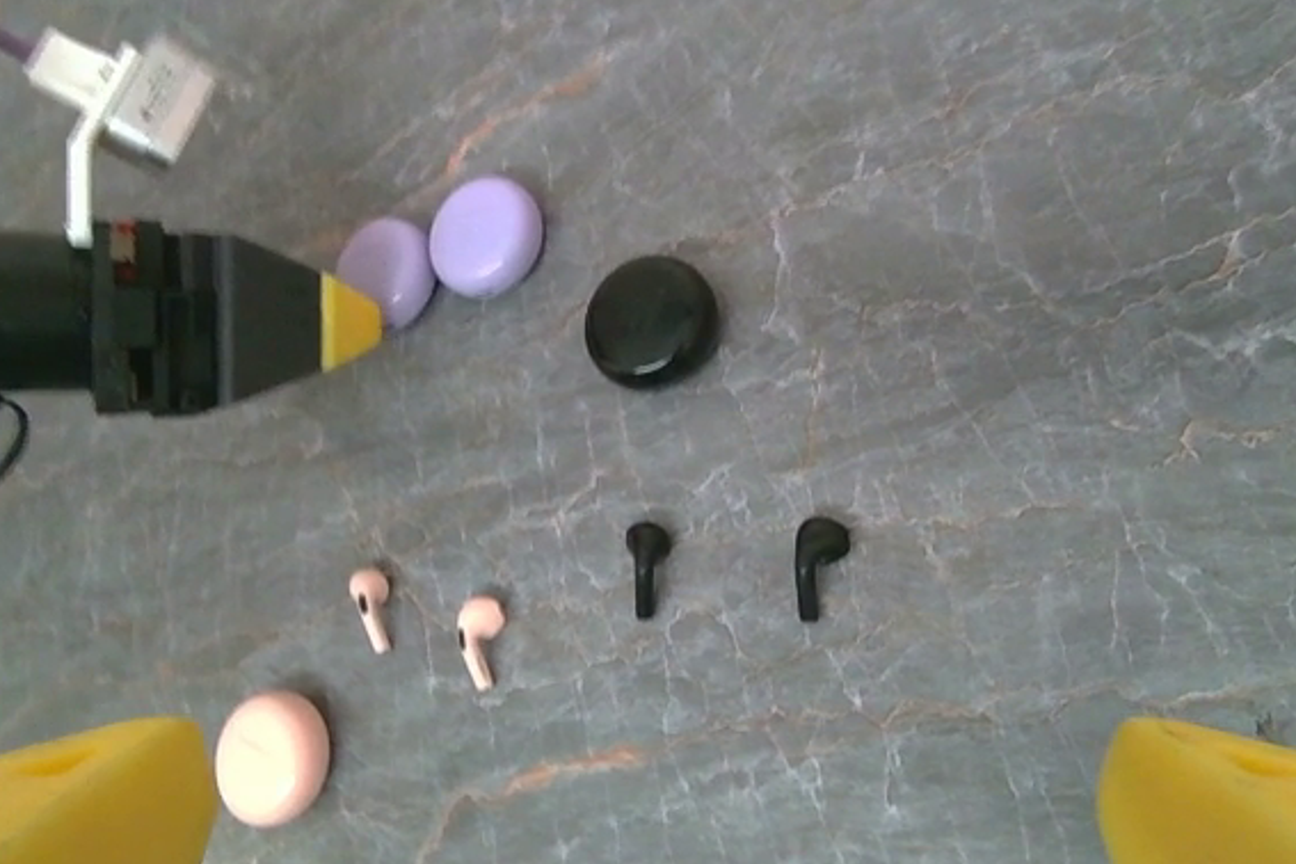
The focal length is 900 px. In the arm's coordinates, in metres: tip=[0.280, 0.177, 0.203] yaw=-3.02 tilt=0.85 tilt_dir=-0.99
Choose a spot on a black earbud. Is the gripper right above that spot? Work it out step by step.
Black earbud: at (650, 542)
Going straight down, the gripper lands at: (951, 711)
Offset right in the picture ≈ -0.090 m
Offset up in the picture ≈ 0.053 m
Picture right, in the arm's axes = (cos(yaw), sin(yaw)) = (cos(-3.02), sin(-3.02)) = (-0.993, -0.121)
Picture up, in the arm's axes = (-sin(yaw), cos(yaw)) = (0.121, -0.993)
Move = offset right · picture right + offset up · picture up = -0.090 · (-0.993, -0.121) + 0.053 · (0.121, -0.993) = (0.096, -0.042) m
New position = tip + move = (0.280, 0.177) + (0.096, -0.042) = (0.376, 0.135) m
Length of the move = √(0.096² + (-0.042)²) = 0.105 m
Lined up (within 0.02 m)? 0.105 ≥ 0.02, so no
